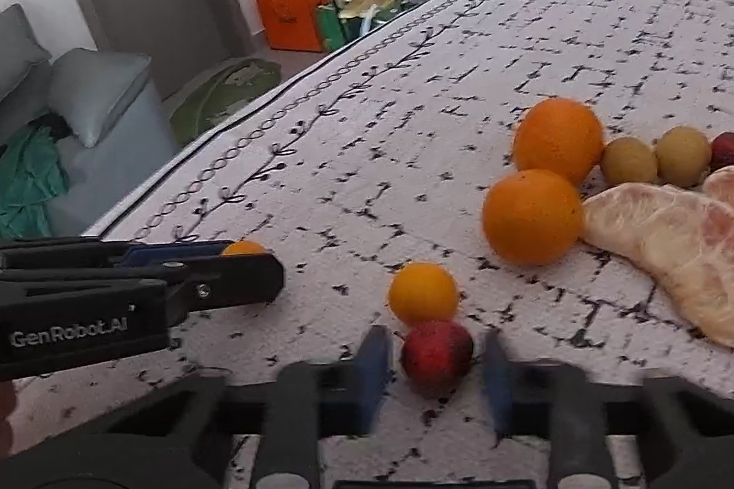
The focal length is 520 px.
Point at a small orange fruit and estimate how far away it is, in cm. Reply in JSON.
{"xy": [532, 216], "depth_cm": 18.1}
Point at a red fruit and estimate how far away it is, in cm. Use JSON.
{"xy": [437, 352], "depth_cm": 15.3}
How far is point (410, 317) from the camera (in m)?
0.175
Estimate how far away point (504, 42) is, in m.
0.358
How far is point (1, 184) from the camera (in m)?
1.123
